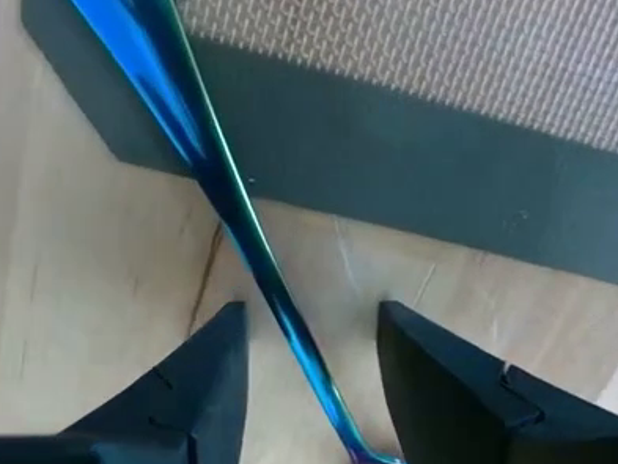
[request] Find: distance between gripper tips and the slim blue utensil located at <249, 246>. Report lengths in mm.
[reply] 27
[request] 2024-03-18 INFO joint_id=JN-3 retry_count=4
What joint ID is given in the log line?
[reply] JN-3
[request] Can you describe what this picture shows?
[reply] A shiny blue metallic utensil lies across a woven mat with a dark border and a light wooden surface, with two dark gripper fingers at the bottom.
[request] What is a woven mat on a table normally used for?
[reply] It is normally put under dishes and cutlery to protect the table.
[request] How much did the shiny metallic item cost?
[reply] The photo can't tell me that.
